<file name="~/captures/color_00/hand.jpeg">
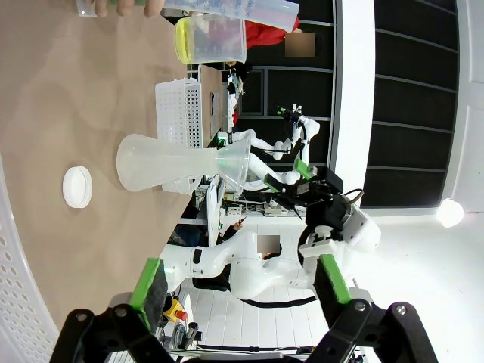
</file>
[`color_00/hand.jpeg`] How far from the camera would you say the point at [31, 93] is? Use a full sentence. By my estimate, the point at [31, 93] is 0.2 m from the camera.
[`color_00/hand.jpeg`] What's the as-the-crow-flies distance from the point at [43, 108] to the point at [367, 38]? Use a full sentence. A string stretched from the point at [43, 108] to the point at [367, 38] would measure 4.7 m.
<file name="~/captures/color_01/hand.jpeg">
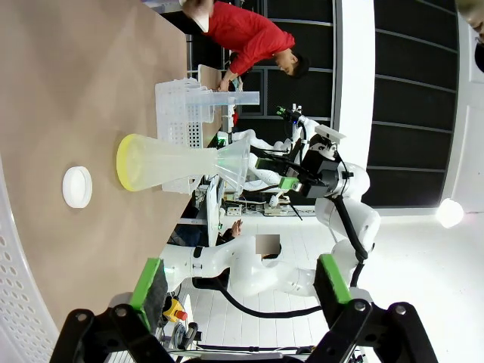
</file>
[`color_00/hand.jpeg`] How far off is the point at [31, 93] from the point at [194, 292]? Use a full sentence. The 3D distance between the point at [194, 292] and the point at [31, 93] comes to 3.5 m.
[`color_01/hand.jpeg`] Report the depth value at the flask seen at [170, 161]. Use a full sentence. The estimated depth of the flask seen at [170, 161] from the camera is 0.4 m.
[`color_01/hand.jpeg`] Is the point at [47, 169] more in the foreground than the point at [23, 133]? nope
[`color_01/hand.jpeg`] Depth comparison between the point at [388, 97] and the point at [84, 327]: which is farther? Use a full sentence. Of the point at [388, 97] and the point at [84, 327], the more distant from the viewpoint is the point at [388, 97].
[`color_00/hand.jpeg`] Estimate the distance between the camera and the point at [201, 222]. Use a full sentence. From the lens, the point at [201, 222] is about 2.2 m away.
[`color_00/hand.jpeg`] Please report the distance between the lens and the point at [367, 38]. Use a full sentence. The point at [367, 38] lies at roughly 3.6 m from the camera.
